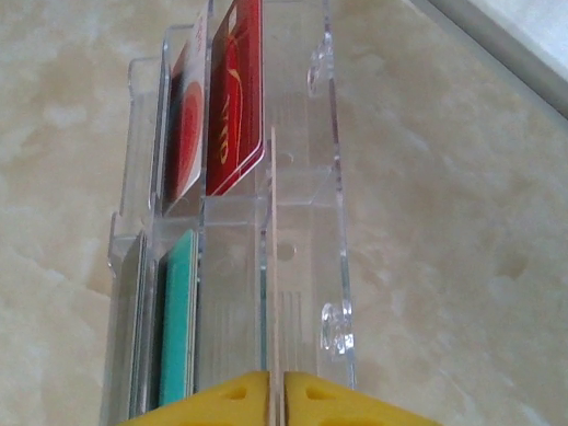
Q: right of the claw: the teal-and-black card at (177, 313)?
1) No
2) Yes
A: 1
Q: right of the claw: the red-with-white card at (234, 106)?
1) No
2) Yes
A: 1
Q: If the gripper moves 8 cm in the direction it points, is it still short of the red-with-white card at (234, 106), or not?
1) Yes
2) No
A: 1
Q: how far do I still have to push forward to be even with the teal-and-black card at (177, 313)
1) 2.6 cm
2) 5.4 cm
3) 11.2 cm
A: 2
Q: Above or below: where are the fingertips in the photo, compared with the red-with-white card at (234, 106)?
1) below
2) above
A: 1
